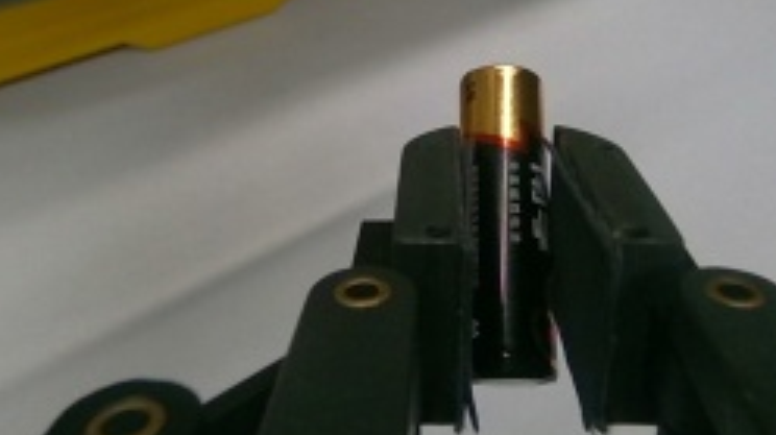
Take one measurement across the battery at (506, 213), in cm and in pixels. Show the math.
Actual size ≈ 4.1 cm
Opposite edges: (499, 66), (515, 378)
Size in the image = √((515 − 499)² + (378 − 66)²) = 312 px
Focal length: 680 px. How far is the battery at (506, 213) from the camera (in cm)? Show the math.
Depth = focal length × actual size / size in the image = 680 × 4.1 / 312 = 8.9 cm
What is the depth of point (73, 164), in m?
0.22
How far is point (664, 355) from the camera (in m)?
0.07
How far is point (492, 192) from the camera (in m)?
0.09
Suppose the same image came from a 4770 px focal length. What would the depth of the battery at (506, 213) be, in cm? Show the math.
Depth = focal length × actual size / size in the image = 4770 × 4.1 / 312 = 62.7 cm
